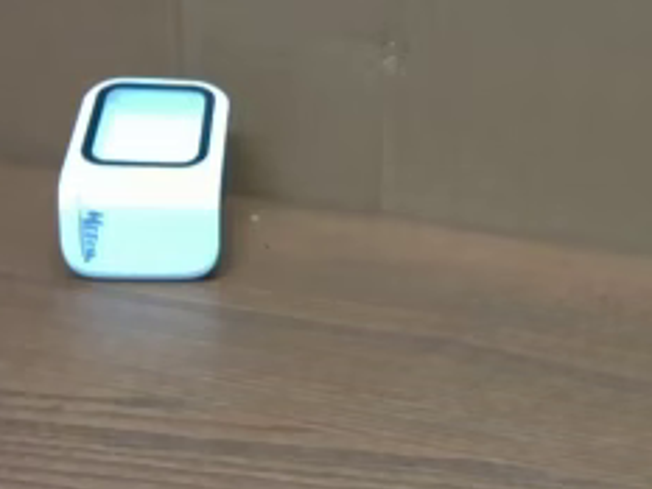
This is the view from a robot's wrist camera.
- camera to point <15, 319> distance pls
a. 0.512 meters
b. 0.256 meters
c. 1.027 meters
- a.
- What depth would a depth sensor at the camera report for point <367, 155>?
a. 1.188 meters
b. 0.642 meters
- b.
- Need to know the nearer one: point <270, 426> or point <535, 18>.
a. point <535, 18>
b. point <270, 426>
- b.
